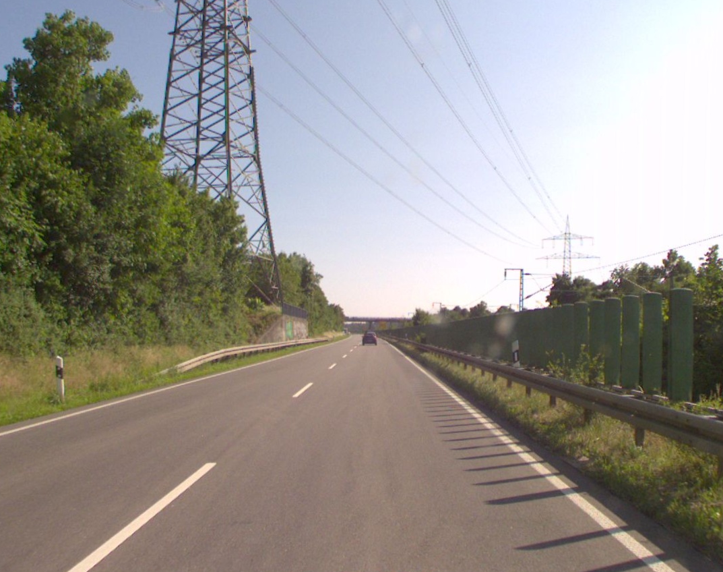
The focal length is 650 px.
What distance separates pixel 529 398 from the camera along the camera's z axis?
1303cm

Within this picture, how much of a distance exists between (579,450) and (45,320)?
17943mm

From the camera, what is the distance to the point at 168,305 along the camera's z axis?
3300 centimetres

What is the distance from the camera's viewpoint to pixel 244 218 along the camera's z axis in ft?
166

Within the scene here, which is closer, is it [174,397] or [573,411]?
[573,411]

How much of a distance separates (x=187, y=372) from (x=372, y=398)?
405 inches

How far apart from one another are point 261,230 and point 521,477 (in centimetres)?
6092

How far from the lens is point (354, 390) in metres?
16.9

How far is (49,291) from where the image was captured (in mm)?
20718

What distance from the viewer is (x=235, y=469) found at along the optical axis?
7.37 meters

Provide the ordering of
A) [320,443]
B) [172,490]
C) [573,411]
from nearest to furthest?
[172,490]
[320,443]
[573,411]

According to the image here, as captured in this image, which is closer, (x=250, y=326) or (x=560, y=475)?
(x=560, y=475)

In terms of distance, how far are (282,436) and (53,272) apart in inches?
641

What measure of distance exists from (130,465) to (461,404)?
772 centimetres

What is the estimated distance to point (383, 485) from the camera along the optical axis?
256 inches

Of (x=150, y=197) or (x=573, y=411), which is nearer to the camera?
(x=573, y=411)

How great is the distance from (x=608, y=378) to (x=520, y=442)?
5.04ft

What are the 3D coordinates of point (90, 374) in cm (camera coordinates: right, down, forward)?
(-809, 265, 1946)

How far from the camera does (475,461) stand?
7571mm

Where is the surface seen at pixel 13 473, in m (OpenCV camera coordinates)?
(-3.84, 2.06, 7.14)

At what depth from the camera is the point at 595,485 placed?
6.34m

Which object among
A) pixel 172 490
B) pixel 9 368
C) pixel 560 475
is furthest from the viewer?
pixel 9 368

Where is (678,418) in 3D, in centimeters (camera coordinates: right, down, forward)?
(302, 125, 612)
